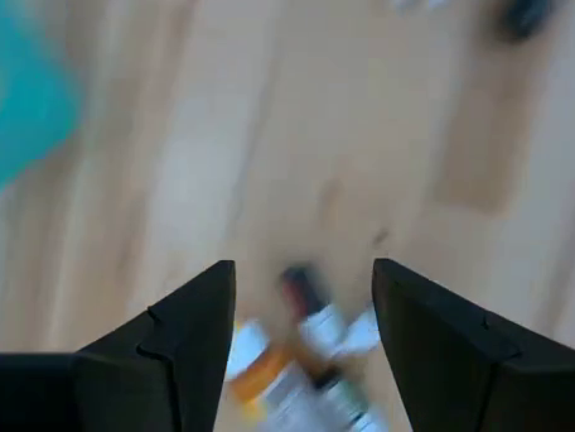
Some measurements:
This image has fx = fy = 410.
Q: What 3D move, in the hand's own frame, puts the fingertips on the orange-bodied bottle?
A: 0.4 inches left, 3.5 inches down, 2.1 inches forward
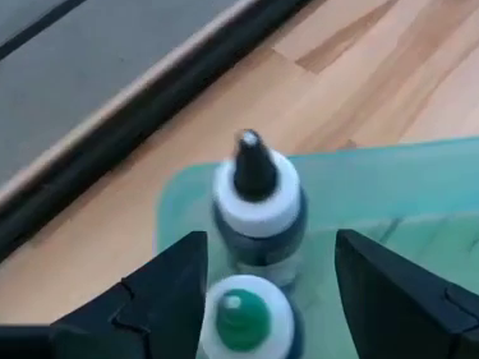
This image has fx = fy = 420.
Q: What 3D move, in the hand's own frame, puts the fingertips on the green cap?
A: 0.3 inches left, 0.5 inches down, 0.4 inches back
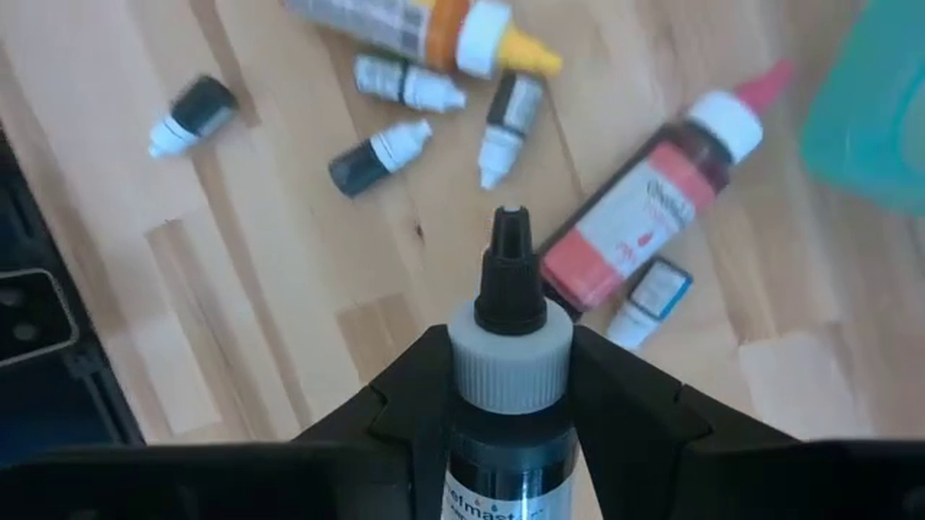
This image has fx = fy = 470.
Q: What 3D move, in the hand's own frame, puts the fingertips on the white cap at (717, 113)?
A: 3.3 inches right, 1.9 inches up, 3.4 inches forward
